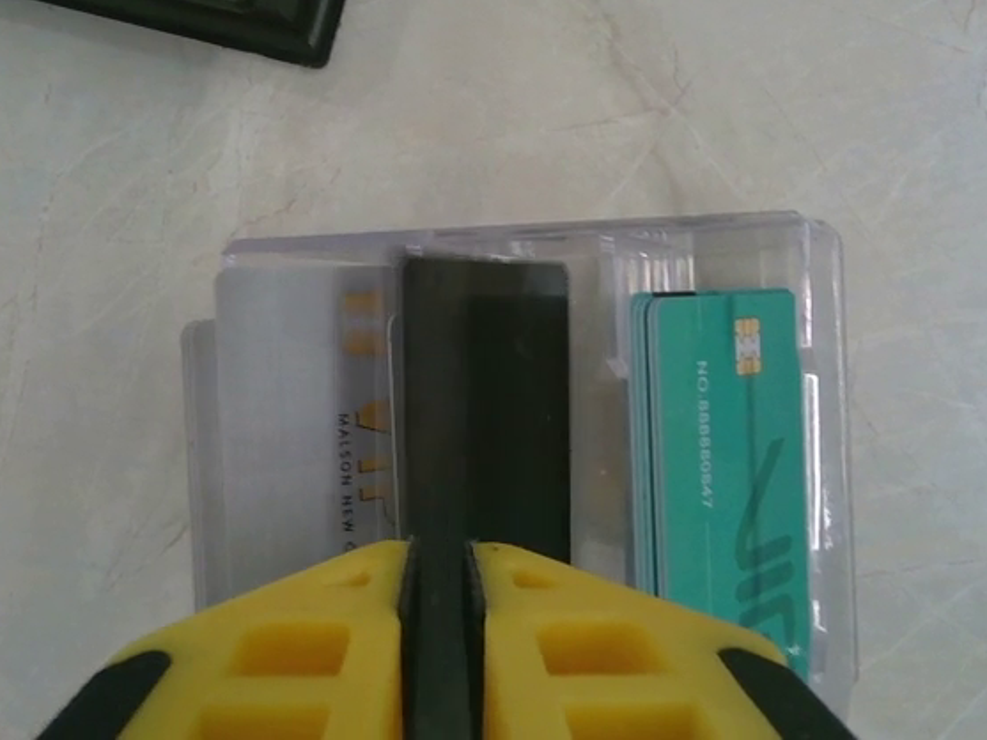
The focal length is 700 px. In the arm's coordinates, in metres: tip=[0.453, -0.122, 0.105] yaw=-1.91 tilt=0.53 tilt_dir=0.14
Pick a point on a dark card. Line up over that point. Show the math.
Dark card: pixel (484, 404)
Spot straight below the gripper: (480, 528)
Offset right in the image ≈ 0.000 m
Offset up in the image ≈ 0.020 m
Image right, in the arm's axes = (cos(yaw), sin(yaw)) = (cos(-1.91), sin(-1.91)) = (-0.333, -0.943)
Image up, in the arm's axes = (-sin(yaw), cos(yaw)) = (0.943, -0.333)
Move = offset right × image right + offset up × image up = 0.000 × (-0.333, -0.943) + 0.020 × (0.943, -0.333) = (0.019, -0.007) m
New position = tip + move = (0.453, -0.122) + (0.019, -0.007) = (0.472, -0.129) m
Length of the move = √(0.019² + (-0.007)²) = 0.02025 m
Already lined up (within 0.02 m)? 0.02025 ≥ 0.02, so no
